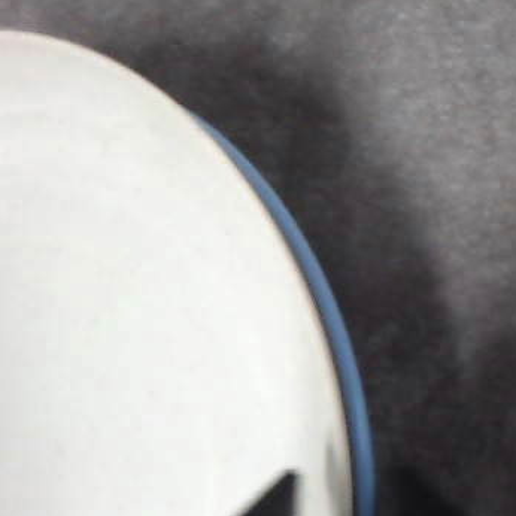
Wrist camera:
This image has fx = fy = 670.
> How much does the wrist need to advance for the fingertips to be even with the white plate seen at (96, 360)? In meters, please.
It's 0.04 meters.
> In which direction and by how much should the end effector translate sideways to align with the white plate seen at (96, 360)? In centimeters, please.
Around 6 centimeters to the left.
